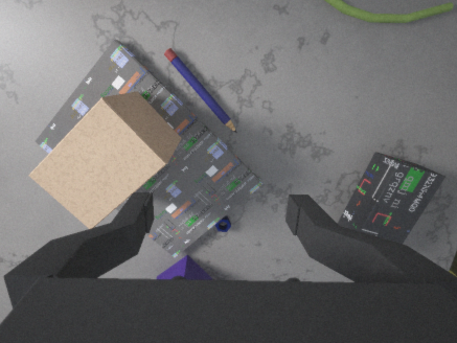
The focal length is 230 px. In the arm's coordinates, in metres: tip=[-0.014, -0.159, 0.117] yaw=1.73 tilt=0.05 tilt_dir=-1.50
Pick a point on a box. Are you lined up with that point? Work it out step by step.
Box: at (107, 157)
Where the gripper would land: (218, 153)
Gap right in the image ≈ -0.079 m
Gap up in the image ≈ 0.019 m
Image right, in the arm's axes = (cos(yaw), sin(yaw)) = (cos(1.73), sin(1.73)) = (-0.159, 0.987)
Image up, in the arm's axes = (-sin(yaw), cos(yaw)) = (-0.987, -0.159)
Move = gap right × image right + gap up × image up = -0.079 × (-0.159, 0.987) + 0.019 × (-0.987, -0.159) = (-0.006, -0.081) m
Target = tip + move = (-0.014, -0.159) + (-0.006, -0.081) = (-0.020, -0.240) m
Length of the move = √((-0.006)² + (-0.081)²) = 0.081 m
Lined up (within 0.02 m)? 0.081 ≥ 0.02, so no
